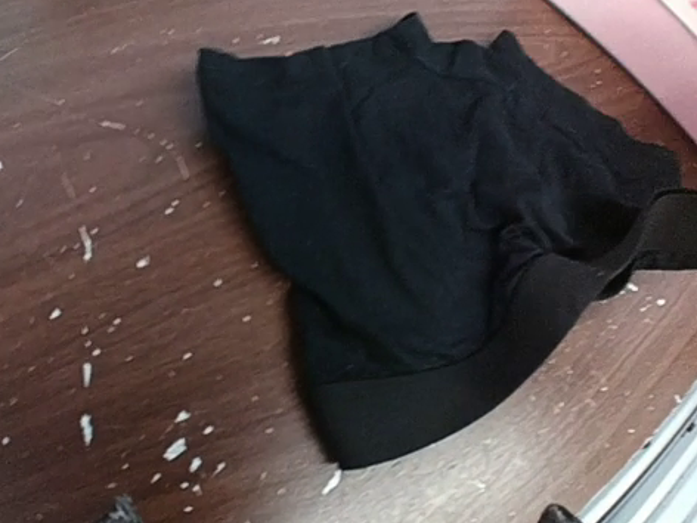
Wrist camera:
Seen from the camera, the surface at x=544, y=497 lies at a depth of 8.9 inches.
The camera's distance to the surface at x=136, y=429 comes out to 7.0 inches.
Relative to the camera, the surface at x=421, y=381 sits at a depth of 8.8 inches.
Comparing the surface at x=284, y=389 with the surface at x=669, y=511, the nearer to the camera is the surface at x=284, y=389.
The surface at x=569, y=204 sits 11.5 inches from the camera.
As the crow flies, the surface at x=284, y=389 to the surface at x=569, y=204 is 8.3 inches.
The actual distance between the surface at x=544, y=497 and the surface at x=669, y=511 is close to 4.7 inches.
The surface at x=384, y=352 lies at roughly 8.6 inches from the camera.
